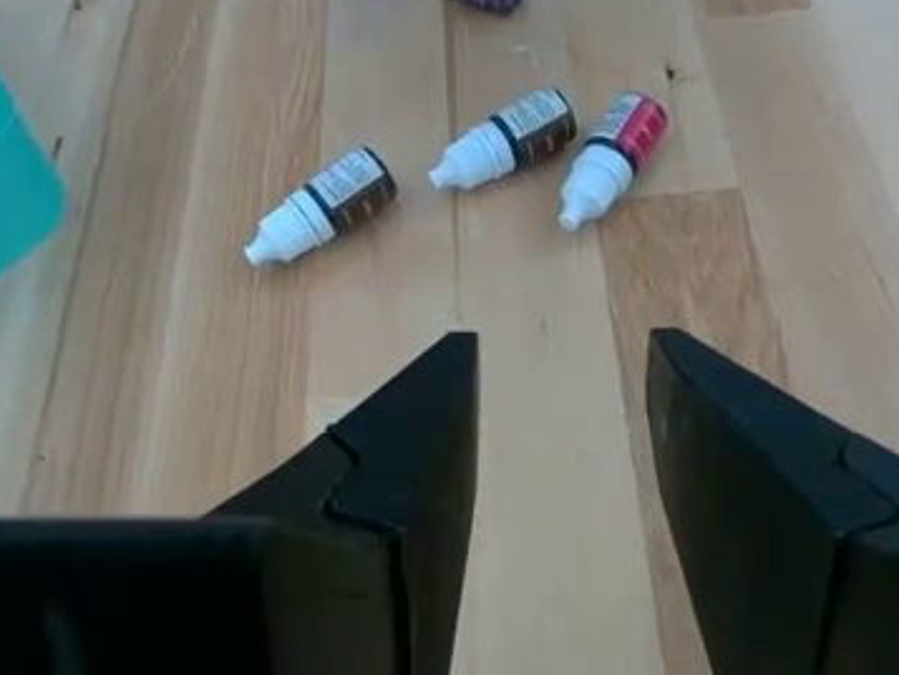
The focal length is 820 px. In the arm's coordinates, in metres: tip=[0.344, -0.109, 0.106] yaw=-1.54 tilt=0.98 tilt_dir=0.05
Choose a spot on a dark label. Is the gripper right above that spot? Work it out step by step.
Dark label: at (351, 187)
Going straight down, the gripper lands at: (556, 573)
Gap right in the picture ~ -0.057 m
Gap up in the picture ~ 0.105 m
Picture right, in the arm's axes = (cos(yaw), sin(yaw)) = (cos(-1.54), sin(-1.54)) = (0.031, -1.000)
Picture up, in the arm's axes = (-sin(yaw), cos(yaw)) = (1.000, 0.031)
Move = gap right * picture right + gap up * picture up = -0.057 * (0.031, -1.000) + 0.105 * (1.000, 0.031) = (0.103, 0.060) m
Target = tip + move = (0.344, -0.109) + (0.103, 0.060) = (0.447, -0.049) m
Distance to move = sqrt(0.103**2 + 0.060**2) = 0.119 m
Lined up (within 0.02 m)? 0.119 >= 0.02, so no
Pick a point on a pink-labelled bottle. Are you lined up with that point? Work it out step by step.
Pink-labelled bottle: at (625, 137)
Going straight down, the gripper lands at: (556, 573)
Gap right in the picture ~ 0.026 m
Gap up in the picture ~ 0.117 m
Picture right, in the arm's axes = (cos(yaw), sin(yaw)) = (cos(-1.54), sin(-1.54)) = (0.031, -1.000)
Picture up, in the arm's axes = (-sin(yaw), cos(yaw)) = (1.000, 0.031)
Move = gap right * picture right + gap up * picture up = 0.026 * (0.031, -1.000) + 0.117 * (1.000, 0.031) = (0.118, -0.022) m
Target = tip + move = (0.344, -0.109) + (0.118, -0.022) = (0.462, -0.131) m
Distance to move = sqrt(0.118**2 + (-0.022)**2) = 0.120 m
Lined up (within 0.02 m)? 0.120 >= 0.02, so no
